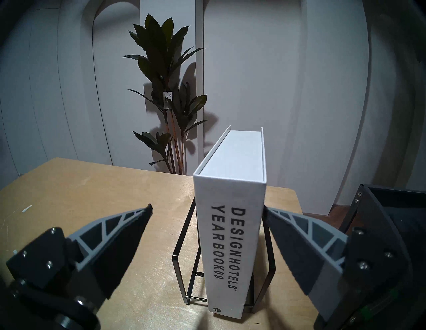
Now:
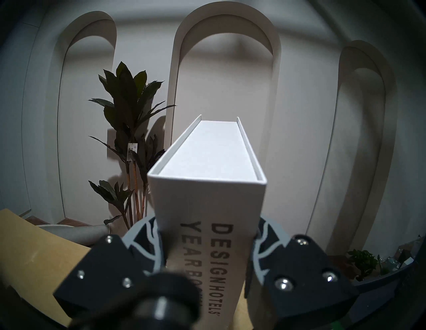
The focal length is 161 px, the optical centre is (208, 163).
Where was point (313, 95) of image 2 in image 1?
[345, 30]
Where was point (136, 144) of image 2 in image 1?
[170, 93]
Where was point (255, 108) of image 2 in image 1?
[288, 45]
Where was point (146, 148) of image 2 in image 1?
[180, 97]
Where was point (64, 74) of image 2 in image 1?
[95, 42]
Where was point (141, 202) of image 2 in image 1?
[180, 148]
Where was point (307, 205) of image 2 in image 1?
[345, 147]
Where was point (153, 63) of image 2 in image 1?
[178, 13]
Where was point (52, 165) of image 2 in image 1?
[98, 127]
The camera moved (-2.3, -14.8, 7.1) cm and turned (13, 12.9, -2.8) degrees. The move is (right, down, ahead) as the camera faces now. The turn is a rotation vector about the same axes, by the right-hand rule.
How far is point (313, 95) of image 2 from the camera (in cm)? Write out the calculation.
Same point in image 1: (345, 30)
Lens distortion: too large to triangulate
Estimated depth ~ 111.2 cm
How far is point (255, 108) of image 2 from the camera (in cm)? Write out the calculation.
Same point in image 1: (288, 45)
Lens distortion: too large to triangulate
Estimated depth ~ 133.7 cm
